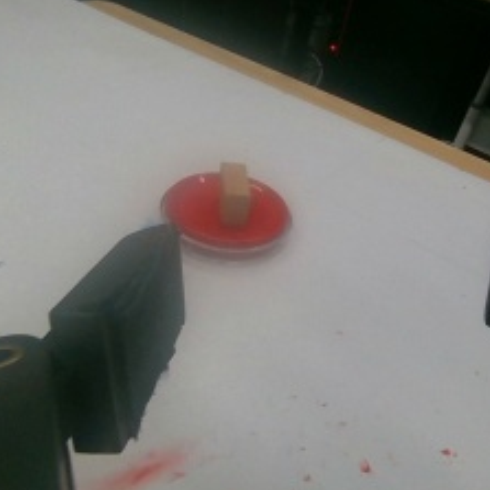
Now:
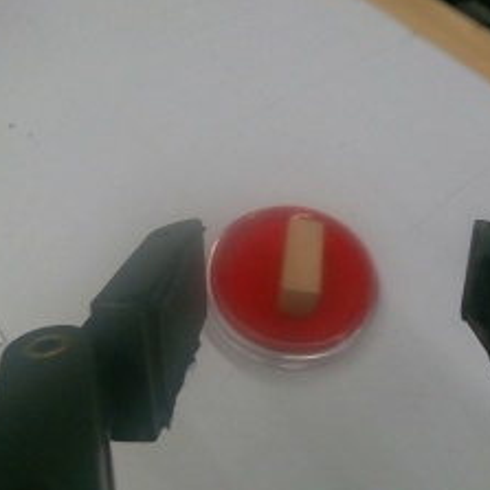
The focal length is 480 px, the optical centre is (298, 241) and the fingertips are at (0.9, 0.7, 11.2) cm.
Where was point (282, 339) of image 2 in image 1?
[226, 242]
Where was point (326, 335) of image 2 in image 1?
[258, 236]
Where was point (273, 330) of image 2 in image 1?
[219, 235]
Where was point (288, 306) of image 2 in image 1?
[229, 214]
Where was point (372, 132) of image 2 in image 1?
[268, 141]
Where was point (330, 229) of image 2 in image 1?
[250, 183]
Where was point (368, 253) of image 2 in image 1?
[281, 199]
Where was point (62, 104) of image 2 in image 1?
[18, 128]
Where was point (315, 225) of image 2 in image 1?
[241, 165]
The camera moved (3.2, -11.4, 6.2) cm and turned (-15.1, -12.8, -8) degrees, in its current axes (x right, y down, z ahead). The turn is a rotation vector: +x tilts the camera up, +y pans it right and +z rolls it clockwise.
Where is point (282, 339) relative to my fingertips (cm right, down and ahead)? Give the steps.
Same point in image 1: (226, 242)
Lens distortion: small
With the camera's turn undone = (226, 242) rotated by (15.1, 12.8, 8) degrees = (343, 110)
Shift in y = 110 - 339 = -229 px
Pixels from centre = 110 - 241 = -131 px
Depth = (focal length · move down - pixels from centre · move ahead) / shift = (480 · (-11.4) - (-131) · 6.2) / (-229) = (-5472 - (-812.2)) / (-229) = -4659.8 / (-229) = 20.3 cm
Right of the camera = (x - centre x) · depth / focal length = (282 - 298) · 20.3 / 480 = -0.7 cm
Down from the camera = (y - centre y) · depth / focal length = (339 - 241) · 20.3 / 480 = 4.1 cm
From the fingertips = (right, down, depth) - fingertips = (-0.7, 4.1, 20.3) - (0.9, 0.7, 11.2) = (-1.6, 3.4, 9.1) cm
Between the fingers? no
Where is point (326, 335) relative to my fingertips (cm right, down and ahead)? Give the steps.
Same point in image 1: (258, 236)
Lens distortion: small
With the camera's turn undone = (258, 236) rotated by (15.1, 12.8, 8) degrees = (377, 107)
Shift in y = 107 - 335 = -228 px
Pixels from centre = 107 - 241 = -134 px
Depth = (focal length · move down - pixels from centre · move ahead) / shift = (480 · (-11.4) - (-134) · 6.2) / (-228) = (-5472 - (-830.8)) / (-228) = -4641.2 / (-228) = 20.4 cm
Right of the camera = (x - centre x) · depth / focal length = (326 - 298) · 20.4 / 480 = 1.2 cm
Down from the camera = (y - centre y) · depth / focal length = (335 - 241) · 20.4 / 480 = 4.0 cm
From the fingertips = (right, down, depth) - fingertips = (1.2, 4.0, 20.4) - (0.9, 0.7, 11.2) = (0.3, 3.3, 9.2) cm
Between the fingers? no
